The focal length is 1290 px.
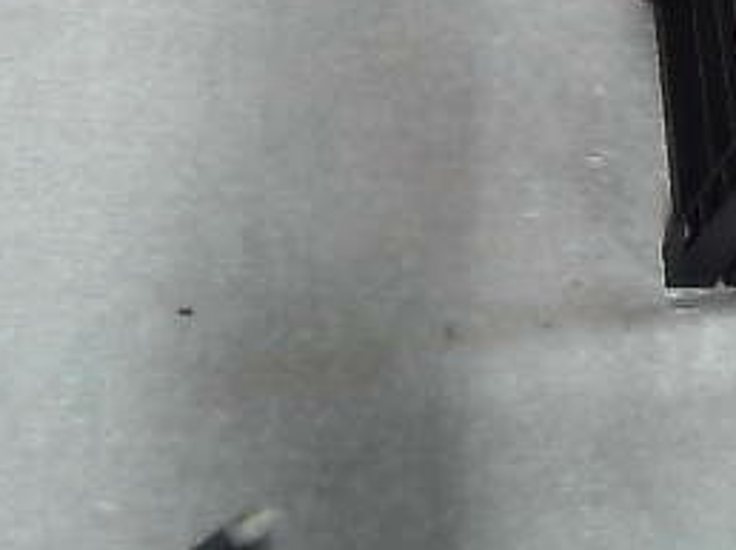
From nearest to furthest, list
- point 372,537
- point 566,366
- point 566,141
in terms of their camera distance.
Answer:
1. point 372,537
2. point 566,366
3. point 566,141

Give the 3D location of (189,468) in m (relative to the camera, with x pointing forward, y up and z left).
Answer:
(0.359, -0.051, 0.046)

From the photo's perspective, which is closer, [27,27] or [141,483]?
[141,483]

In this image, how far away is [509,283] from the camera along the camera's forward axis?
0.387 metres

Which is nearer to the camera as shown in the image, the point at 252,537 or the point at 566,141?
the point at 252,537

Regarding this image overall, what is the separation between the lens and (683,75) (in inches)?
15.75

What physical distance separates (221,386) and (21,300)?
5.8 centimetres

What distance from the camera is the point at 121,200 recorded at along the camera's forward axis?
388mm

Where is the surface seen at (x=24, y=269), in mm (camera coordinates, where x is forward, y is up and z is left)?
(378, 2, 93)

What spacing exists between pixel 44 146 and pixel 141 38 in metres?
0.046

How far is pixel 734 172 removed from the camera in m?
0.334

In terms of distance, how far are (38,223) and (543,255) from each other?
14.4cm

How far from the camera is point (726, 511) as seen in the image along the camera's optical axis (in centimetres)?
36.2

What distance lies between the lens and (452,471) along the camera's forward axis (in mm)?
363

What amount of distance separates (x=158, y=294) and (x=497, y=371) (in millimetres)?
98

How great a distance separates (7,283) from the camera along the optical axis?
1.234 ft

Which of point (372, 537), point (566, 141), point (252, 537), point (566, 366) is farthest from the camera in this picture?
point (566, 141)

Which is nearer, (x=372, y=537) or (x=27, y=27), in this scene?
(x=372, y=537)

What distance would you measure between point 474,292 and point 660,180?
73 millimetres

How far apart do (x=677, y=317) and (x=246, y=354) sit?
12.7 centimetres

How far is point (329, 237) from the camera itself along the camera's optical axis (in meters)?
0.389

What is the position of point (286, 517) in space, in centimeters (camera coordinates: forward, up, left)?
(35.5, -6.4, 2.1)

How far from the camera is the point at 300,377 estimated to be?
0.371m
